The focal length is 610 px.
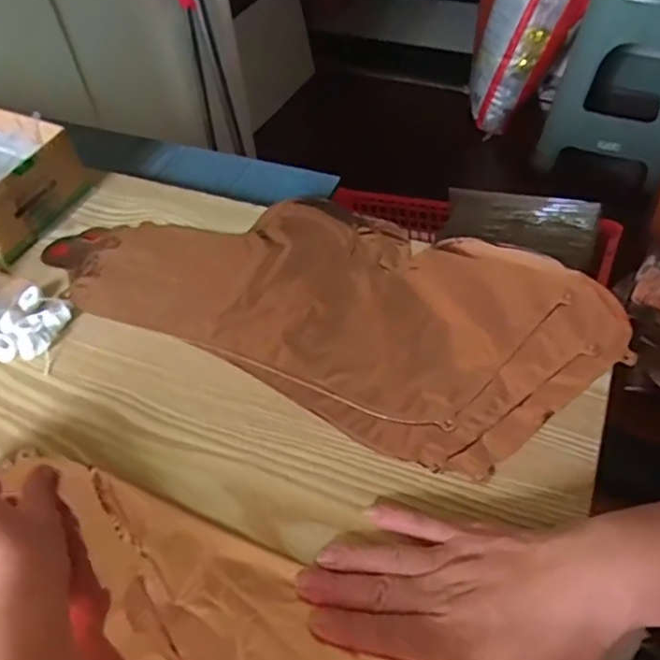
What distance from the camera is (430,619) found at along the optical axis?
32.1cm

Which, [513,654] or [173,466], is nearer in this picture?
[513,654]

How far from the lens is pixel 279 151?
86.82 inches

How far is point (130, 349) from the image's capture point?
19.11 inches

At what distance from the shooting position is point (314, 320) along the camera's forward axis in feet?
1.582

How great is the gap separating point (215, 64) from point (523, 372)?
1.022 meters

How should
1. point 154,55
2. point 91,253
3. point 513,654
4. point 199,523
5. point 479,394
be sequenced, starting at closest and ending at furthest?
point 513,654 < point 199,523 < point 479,394 < point 91,253 < point 154,55

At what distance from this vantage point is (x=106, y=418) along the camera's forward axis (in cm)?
44.5

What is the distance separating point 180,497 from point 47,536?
81mm

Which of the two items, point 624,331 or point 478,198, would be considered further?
point 478,198

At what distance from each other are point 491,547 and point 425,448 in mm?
89

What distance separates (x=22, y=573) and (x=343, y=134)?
6.639ft

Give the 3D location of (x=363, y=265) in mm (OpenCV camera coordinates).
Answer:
(27, -53, 499)

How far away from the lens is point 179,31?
3.831ft

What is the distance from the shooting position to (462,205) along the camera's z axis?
941mm

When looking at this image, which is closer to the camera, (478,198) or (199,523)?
(199,523)

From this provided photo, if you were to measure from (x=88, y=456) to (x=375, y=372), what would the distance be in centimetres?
21.3

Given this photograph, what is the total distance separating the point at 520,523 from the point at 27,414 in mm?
356

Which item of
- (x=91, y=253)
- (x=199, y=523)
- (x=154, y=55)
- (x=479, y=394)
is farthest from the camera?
(x=154, y=55)

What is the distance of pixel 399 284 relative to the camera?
48.9 cm

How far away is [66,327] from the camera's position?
50.3 centimetres

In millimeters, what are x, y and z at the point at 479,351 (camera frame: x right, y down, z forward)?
(112, 16, 455)

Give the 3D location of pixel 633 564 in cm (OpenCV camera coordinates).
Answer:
(14.8, 11.4, 29.7)
